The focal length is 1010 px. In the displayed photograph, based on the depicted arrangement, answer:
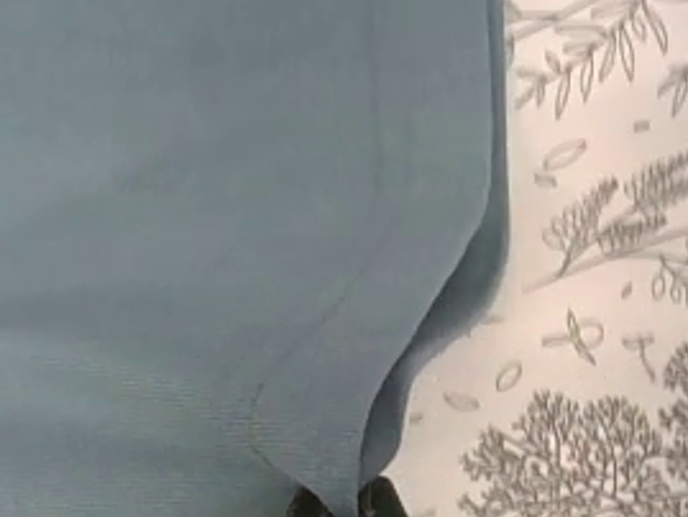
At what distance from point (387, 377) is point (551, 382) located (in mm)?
37

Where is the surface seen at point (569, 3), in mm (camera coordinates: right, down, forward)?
(44, -49, 202)

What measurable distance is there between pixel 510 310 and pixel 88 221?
0.307 feet

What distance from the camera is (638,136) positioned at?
20.8 cm

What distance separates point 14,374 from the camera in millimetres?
226

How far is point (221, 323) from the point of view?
0.723ft

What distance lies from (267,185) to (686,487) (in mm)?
118

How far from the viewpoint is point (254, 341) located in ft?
0.725

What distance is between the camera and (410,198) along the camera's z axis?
21.3cm

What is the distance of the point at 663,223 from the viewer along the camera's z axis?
212mm

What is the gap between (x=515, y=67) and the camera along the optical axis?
0.206m

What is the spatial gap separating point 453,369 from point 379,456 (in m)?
0.027

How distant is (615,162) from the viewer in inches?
8.25

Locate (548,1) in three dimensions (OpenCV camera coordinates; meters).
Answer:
(0.040, -0.050, 0.203)

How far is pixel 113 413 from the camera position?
22.6 cm

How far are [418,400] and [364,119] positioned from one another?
0.064m

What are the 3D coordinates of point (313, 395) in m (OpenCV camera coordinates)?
(-0.007, 0.030, 0.220)

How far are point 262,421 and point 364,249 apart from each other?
0.045 metres

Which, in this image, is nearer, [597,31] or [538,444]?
[597,31]

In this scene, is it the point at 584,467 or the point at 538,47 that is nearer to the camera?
the point at 538,47
